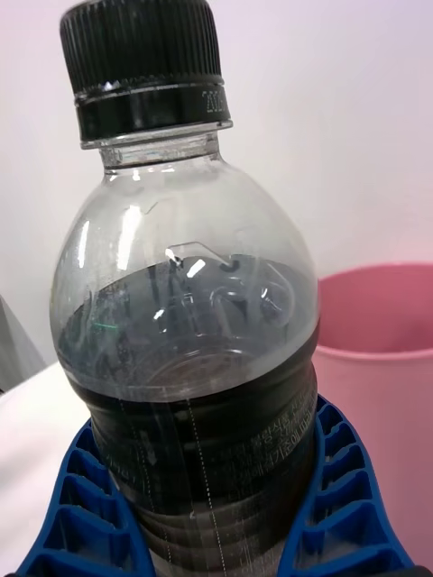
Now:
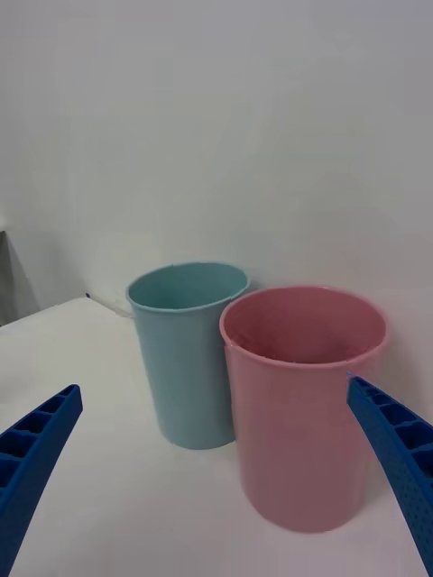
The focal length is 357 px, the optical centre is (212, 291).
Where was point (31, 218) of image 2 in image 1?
[23, 274]
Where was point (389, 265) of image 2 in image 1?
out of view
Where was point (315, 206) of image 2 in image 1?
[354, 175]
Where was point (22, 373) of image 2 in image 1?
[43, 441]
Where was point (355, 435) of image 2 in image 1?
out of view
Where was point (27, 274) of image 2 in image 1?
[29, 334]
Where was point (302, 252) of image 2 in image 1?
[347, 233]
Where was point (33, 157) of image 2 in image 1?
[16, 208]
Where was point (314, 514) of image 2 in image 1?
out of view
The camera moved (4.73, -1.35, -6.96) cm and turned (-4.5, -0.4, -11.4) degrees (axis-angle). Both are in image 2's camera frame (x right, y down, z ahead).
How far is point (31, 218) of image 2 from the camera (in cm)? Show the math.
In image 1: (23, 274)
Lens distortion: small
With the camera's turn undone = (23, 274) rotated by (4.5, 0.4, 11.4) degrees = (34, 209)
Parallax in y = 209 - 218 = -9 px, too small to triangulate
Estimated depth ~ 116.8 cm
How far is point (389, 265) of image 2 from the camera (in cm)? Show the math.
In image 1: out of view, so can't triangulate
Estimated depth ~ 37.2 cm
